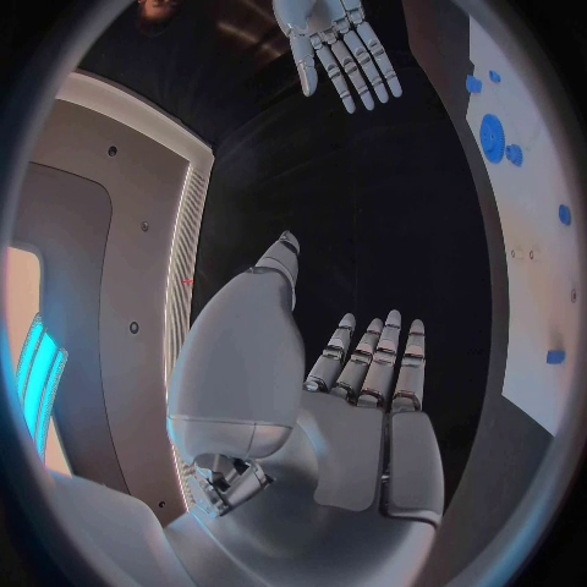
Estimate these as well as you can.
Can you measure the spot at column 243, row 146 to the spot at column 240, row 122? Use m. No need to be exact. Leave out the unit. 0.20
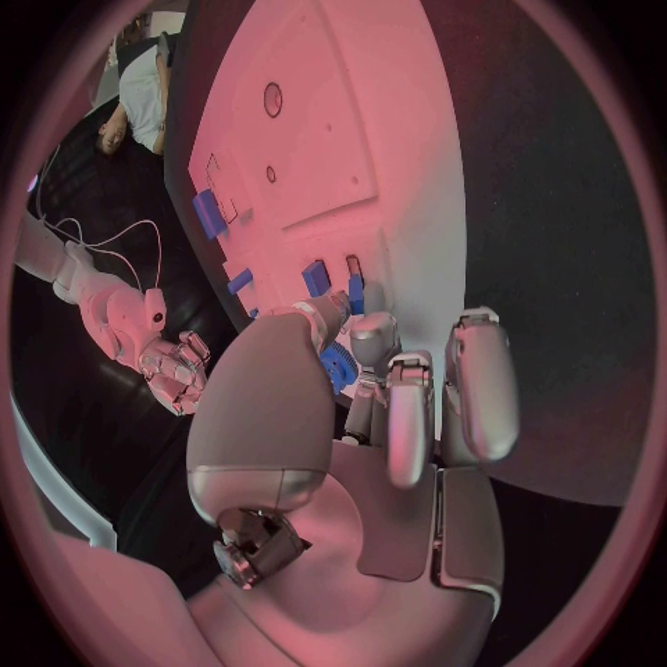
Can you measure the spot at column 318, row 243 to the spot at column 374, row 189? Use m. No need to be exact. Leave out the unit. 0.06
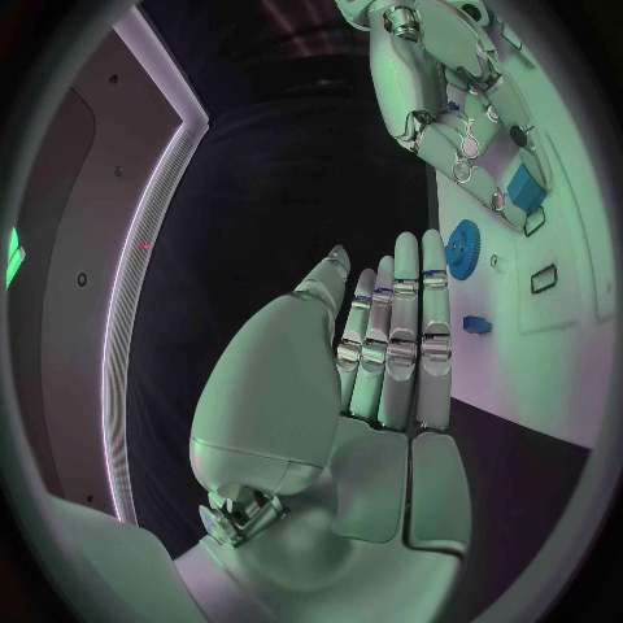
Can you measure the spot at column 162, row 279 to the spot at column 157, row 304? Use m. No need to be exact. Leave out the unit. 0.15
